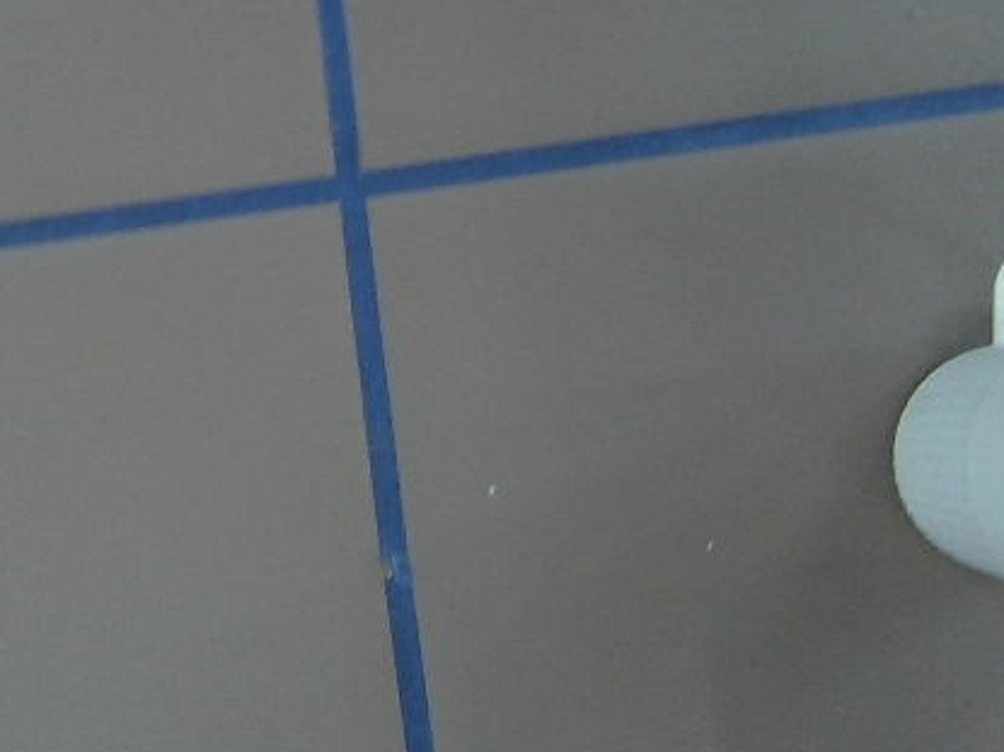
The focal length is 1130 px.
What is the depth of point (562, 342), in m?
0.388
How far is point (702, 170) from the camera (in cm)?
38.6
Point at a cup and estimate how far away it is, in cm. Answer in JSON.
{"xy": [976, 431], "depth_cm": 34.2}
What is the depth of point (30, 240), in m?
0.398
